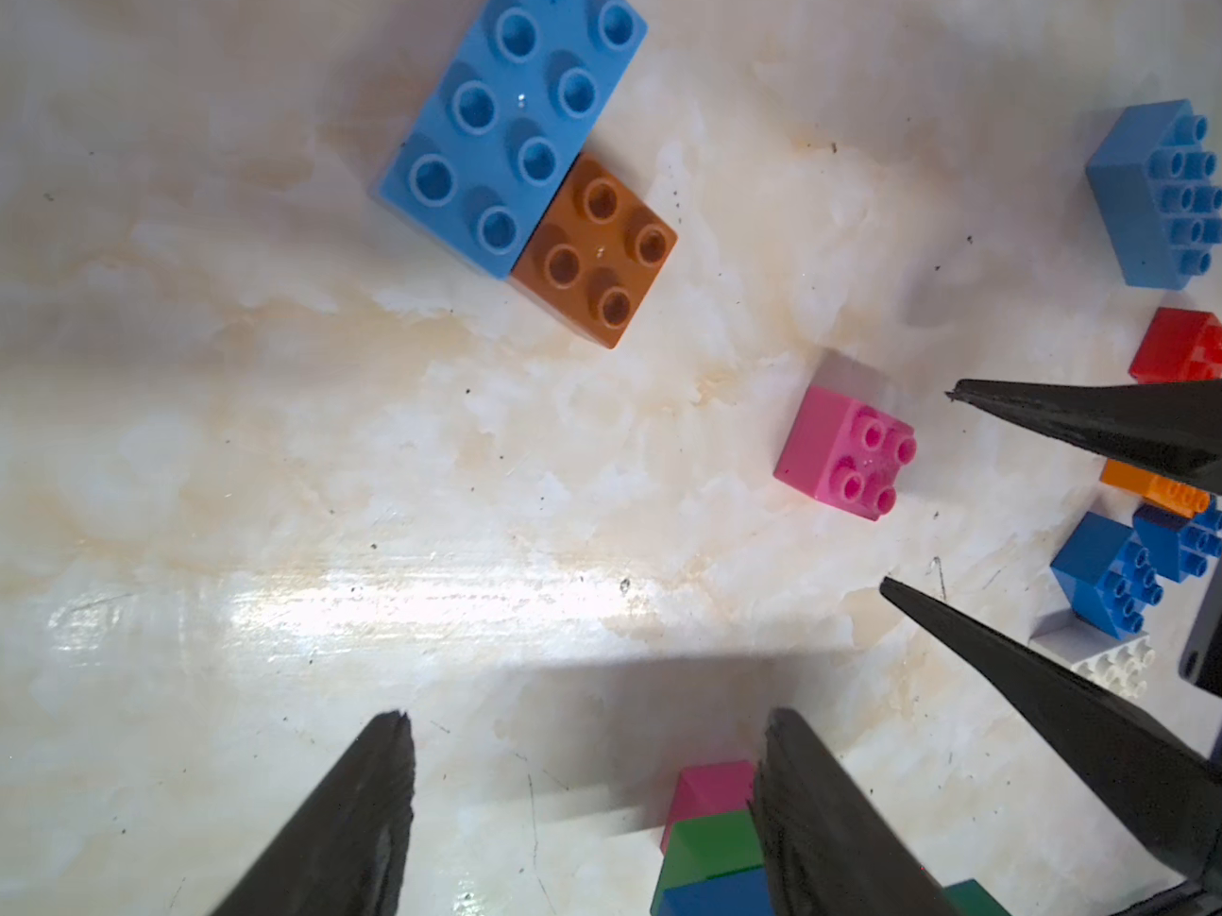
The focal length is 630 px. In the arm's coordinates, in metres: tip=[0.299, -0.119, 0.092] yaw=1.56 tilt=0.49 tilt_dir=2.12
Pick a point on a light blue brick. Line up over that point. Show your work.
Light blue brick: pixel (512, 93)
Going straight down, the gripper lands at: (451, 535)
Gap right in the picture ≈ 0.012 m
Gap up in the picture ≈ 0.098 m
Picture right, in the arm's axes = (cos(yaw), sin(yaw)) = (cos(1.56), sin(1.56)) = (0.011, 1.000)
Picture up, in the arm's axes = (-sin(yaw), cos(yaw)) = (-1.000, 0.011)
Move = gap right × picture right + gap up × picture up = 0.012 × (0.011, 1.000) + 0.098 × (-1.000, 0.011) = (-0.098, 0.013) m
Goal = tip + move = (0.299, -0.119) + (-0.098, 0.013) = (0.201, -0.106) m
Length of the move = √((-0.098)² + 0.013²) = 0.099 m
Lined up before the move (within 0.02 m)? 0.099 ≥ 0.02, so no
